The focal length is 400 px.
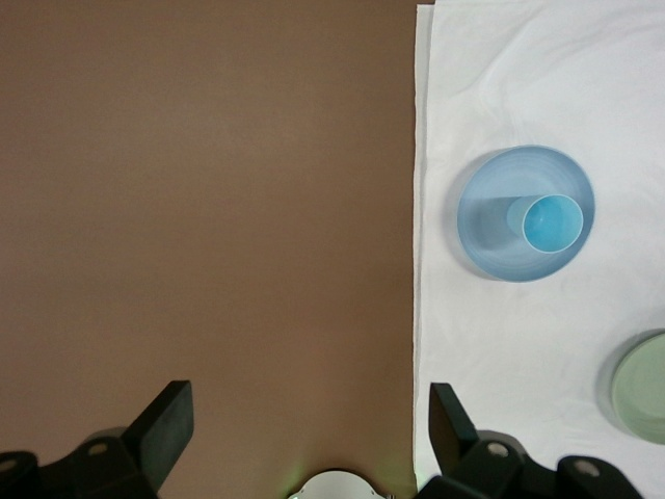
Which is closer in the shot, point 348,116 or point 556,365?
point 348,116

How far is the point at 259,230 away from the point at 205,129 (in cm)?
16.8

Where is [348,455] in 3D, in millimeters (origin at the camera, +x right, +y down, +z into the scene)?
(22, 351, 697)

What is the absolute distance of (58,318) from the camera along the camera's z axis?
0.665 meters

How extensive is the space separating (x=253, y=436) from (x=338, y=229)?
15.43 inches

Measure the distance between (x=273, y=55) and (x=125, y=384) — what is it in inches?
23.04

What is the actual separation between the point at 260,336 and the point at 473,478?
1.940ft

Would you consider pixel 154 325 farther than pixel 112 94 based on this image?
Yes

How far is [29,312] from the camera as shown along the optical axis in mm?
664

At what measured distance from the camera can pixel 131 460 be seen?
0.103 metres

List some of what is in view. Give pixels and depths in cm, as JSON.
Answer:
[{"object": "cup", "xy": [551, 221], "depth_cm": 55.2}, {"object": "plate", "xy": [486, 224], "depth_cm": 59.7}]

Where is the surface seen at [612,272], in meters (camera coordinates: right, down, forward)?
(0.423, 0.029, 0.611)

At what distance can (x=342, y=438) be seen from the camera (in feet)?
2.264

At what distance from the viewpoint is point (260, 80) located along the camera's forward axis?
0.575 metres

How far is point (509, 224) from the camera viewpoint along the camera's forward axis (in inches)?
23.15

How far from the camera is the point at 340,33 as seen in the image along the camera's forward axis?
1.829ft

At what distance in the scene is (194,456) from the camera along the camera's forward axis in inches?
27.97

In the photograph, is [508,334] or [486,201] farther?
[508,334]
